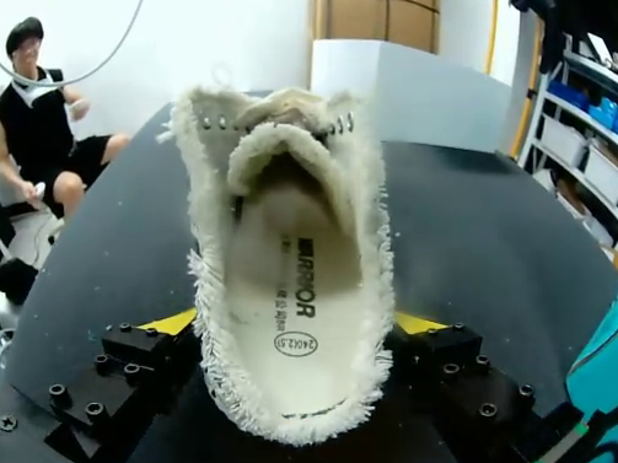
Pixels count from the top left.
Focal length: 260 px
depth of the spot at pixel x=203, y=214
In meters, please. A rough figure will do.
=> Approximately 0.09 meters.
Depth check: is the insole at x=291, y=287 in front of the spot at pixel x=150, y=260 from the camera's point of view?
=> Yes.
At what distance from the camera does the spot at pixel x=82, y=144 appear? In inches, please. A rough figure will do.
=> Estimated at 33 inches.
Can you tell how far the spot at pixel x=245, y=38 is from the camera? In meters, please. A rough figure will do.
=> The camera is 1.10 meters from the spot at pixel x=245, y=38.
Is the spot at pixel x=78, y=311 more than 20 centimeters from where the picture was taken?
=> No.
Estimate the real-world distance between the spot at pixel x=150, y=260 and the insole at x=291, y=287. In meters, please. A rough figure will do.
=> It's about 0.10 meters.
